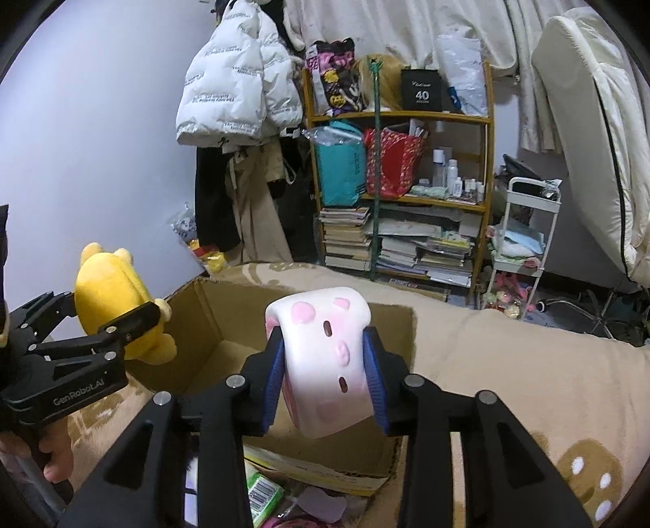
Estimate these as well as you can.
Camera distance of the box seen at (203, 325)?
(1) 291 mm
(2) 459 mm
1
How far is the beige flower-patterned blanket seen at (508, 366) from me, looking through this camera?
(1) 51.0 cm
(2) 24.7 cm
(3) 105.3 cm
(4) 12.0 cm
2
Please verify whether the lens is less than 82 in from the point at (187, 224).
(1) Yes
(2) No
1
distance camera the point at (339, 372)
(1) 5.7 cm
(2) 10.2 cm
2
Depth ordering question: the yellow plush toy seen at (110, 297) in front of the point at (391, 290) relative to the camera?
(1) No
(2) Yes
2
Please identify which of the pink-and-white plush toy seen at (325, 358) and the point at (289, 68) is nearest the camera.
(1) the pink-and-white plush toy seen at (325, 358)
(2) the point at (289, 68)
1
